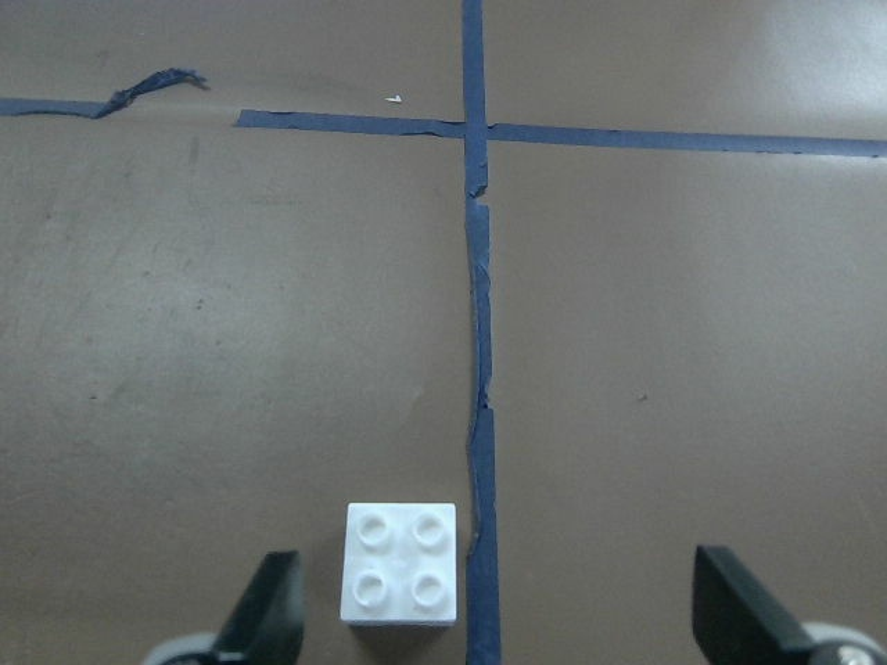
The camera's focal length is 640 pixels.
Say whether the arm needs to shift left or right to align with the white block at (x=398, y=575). left
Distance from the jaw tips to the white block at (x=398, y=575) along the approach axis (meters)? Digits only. 0.016
